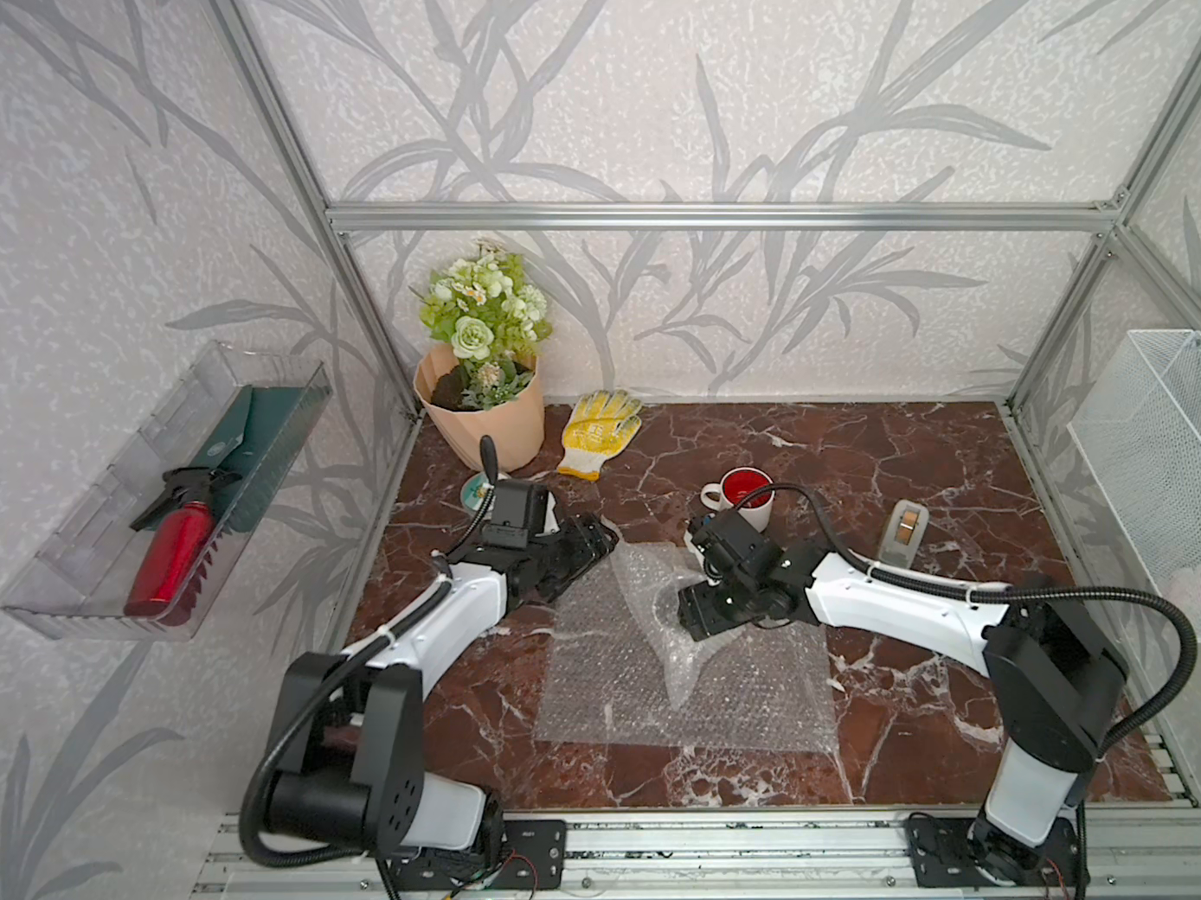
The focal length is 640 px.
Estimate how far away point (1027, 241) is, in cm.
102.0
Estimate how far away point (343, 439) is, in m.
1.05
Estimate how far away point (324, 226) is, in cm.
94.5
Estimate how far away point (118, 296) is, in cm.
63.7
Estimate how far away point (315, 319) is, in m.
0.97
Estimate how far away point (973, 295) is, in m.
1.10
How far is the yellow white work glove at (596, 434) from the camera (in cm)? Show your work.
Edge pixels: (565, 423), (626, 444)
Real size ≈ 12.5 cm
Apparent size = √((626 - 565)² + (444 - 423)²) = 65 px
Distance from the camera = focal length · real size / apparent size = 640 · 12.5 / 65 = 123.1 cm
